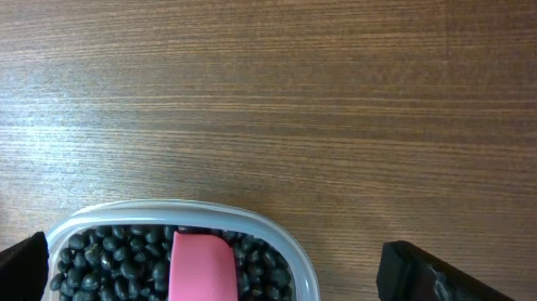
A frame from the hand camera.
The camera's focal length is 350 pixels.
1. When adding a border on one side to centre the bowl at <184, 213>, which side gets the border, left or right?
left
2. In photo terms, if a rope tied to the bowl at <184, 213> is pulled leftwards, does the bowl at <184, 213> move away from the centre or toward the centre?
away from the centre
